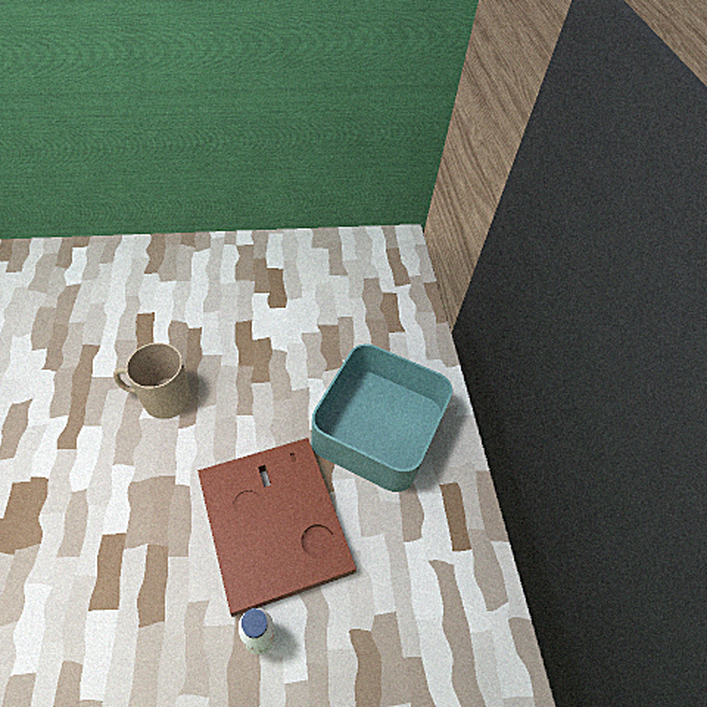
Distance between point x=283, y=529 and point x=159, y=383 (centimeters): 34.0
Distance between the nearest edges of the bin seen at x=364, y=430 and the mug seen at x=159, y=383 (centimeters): 21.3
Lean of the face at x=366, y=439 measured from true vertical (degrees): 90
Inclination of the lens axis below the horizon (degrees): 54
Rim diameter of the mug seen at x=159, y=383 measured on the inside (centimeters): 8.1
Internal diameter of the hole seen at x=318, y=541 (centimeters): 4.7
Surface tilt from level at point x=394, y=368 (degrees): 90
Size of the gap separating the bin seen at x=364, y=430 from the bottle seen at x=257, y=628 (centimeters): 24.3
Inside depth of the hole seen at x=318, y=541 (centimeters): 0.9
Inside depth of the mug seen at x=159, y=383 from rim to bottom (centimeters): 9.8
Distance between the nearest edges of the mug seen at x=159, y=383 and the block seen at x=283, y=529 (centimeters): 11.6
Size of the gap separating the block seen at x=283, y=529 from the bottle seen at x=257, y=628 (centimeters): 1.2
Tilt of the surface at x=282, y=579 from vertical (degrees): 90
